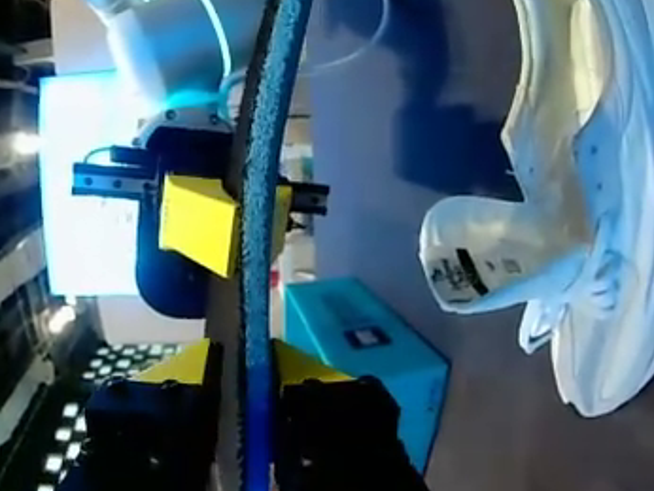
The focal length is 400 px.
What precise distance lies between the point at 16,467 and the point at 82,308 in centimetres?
305.2

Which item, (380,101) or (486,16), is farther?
(380,101)

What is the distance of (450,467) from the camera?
444mm

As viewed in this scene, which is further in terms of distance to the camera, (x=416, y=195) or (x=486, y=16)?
(x=416, y=195)

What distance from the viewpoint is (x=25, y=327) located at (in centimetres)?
465.3

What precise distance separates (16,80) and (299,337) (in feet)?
19.706

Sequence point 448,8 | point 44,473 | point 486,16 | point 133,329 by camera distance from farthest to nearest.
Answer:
1. point 44,473
2. point 133,329
3. point 448,8
4. point 486,16

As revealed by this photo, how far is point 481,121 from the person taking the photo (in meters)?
0.371

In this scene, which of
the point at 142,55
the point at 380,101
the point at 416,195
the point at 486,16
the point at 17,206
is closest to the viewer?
the point at 142,55

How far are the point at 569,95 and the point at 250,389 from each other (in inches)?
9.47

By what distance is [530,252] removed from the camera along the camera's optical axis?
190 millimetres

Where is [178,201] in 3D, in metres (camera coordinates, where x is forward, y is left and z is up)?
(0.123, 0.048, 0.014)

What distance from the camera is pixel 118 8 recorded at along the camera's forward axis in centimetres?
49.7

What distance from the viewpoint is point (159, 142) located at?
191mm

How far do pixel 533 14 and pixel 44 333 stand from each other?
6961mm

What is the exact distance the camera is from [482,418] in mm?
393

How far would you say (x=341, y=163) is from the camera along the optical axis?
31.77 inches

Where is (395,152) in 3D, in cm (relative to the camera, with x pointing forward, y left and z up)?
(56.7, -10.3, 13.2)

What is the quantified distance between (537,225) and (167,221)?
181mm

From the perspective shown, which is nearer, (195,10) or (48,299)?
(195,10)

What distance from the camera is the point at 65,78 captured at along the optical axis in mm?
1376

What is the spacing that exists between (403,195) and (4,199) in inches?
227.03

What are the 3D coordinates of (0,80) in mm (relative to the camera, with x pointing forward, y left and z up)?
(3723, 4353, 2159)
